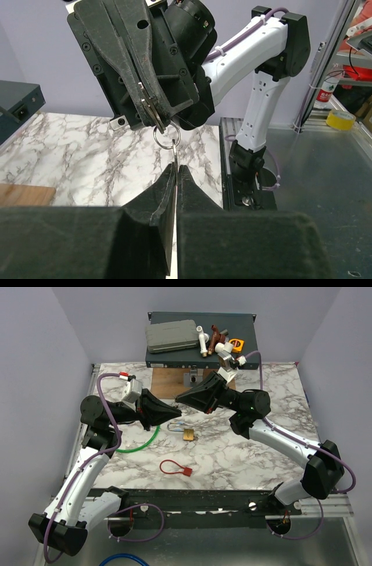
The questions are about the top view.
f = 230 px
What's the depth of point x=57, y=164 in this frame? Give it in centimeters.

69.9 cm

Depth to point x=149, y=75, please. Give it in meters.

0.118 m

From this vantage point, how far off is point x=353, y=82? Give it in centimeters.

122.8 cm

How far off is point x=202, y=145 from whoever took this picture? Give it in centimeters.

80.1 cm

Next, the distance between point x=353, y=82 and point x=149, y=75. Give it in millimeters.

1473 mm

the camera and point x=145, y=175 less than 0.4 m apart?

no

